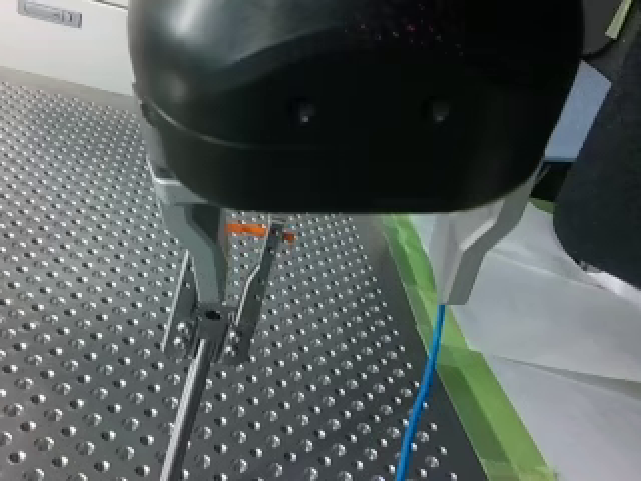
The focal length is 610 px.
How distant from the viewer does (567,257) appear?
837mm

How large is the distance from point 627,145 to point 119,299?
66.1cm

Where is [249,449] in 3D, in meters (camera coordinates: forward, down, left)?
(0.334, 0.116, 0.039)

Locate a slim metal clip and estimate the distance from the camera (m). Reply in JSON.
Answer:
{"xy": [253, 291], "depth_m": 0.217}

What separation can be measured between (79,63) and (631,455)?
1.037 m

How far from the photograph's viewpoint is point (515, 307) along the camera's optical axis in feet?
2.000

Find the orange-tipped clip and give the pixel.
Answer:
[257, 231]

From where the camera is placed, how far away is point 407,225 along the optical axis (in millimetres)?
696

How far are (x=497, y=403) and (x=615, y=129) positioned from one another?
0.506 metres

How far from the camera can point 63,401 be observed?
322 mm

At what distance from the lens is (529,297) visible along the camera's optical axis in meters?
0.651

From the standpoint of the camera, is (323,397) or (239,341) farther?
(323,397)

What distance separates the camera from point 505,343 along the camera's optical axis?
1.736 feet

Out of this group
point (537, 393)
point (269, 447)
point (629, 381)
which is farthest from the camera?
point (629, 381)

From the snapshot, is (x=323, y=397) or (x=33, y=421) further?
(x=323, y=397)

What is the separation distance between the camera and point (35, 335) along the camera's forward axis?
0.360 meters

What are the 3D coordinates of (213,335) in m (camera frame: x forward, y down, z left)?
(0.223, 0.035, 0.040)

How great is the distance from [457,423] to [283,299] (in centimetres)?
15.8

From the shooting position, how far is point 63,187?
535 mm
